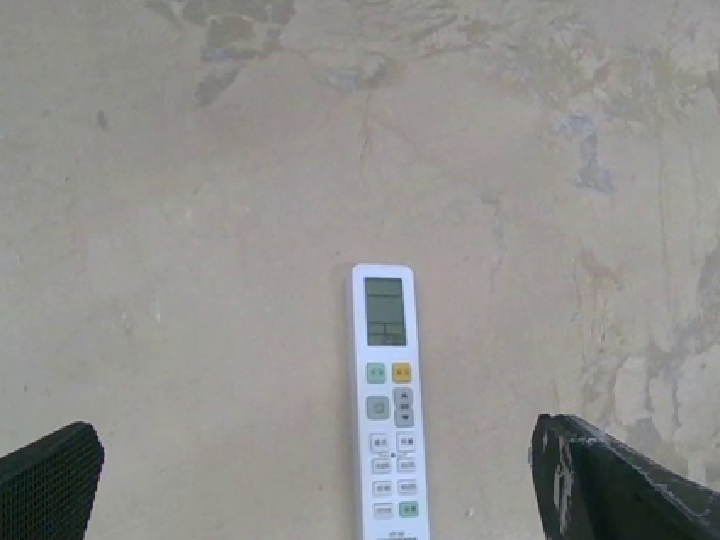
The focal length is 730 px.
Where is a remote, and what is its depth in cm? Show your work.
Location: (381, 286)
Opposite edges: (355, 409), (419, 405)
Span in the image = √((419 − 355)² + (409 − 405)²) = 64 px
Physical span ≈ 3.4 cm
Depth = focal length × physical span / span in the image = 730 × 3.4 / 64 = 38.8 cm
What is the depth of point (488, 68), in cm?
47.1
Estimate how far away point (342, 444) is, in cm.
38.7
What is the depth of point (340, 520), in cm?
37.8
